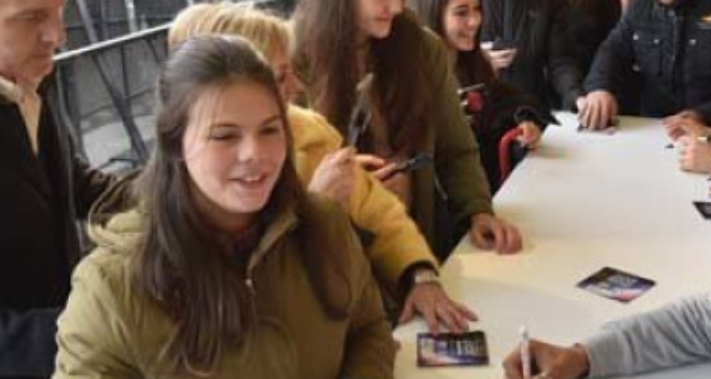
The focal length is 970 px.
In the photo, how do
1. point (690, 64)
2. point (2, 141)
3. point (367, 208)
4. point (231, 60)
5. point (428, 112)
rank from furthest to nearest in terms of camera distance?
point (690, 64) > point (428, 112) > point (367, 208) > point (2, 141) > point (231, 60)

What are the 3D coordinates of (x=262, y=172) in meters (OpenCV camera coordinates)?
(-0.14, -0.03, 1.50)

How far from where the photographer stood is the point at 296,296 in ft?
5.11

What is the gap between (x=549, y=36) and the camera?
4163mm

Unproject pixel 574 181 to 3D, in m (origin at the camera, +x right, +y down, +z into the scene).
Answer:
(0.68, -0.03, 2.95)

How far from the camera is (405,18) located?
2.70 meters

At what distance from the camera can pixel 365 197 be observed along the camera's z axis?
222 cm

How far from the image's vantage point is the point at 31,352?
170 cm

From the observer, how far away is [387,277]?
2.15 meters

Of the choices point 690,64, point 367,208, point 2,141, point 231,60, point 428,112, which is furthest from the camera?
point 690,64

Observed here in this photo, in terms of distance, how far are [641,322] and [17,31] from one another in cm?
125

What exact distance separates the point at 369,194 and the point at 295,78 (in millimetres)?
471

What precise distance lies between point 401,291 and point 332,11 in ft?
2.79

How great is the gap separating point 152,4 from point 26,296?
8750 millimetres

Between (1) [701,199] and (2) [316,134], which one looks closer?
(2) [316,134]

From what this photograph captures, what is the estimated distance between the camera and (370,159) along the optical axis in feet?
7.66

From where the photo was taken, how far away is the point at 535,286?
2.19 m

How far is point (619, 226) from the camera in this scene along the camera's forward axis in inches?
99.9

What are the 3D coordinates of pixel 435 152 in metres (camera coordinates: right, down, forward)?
(0.23, -0.10, 2.73)

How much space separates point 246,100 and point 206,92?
0.06 meters

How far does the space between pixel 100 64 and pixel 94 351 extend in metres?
4.23

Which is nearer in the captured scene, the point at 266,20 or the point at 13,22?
the point at 13,22
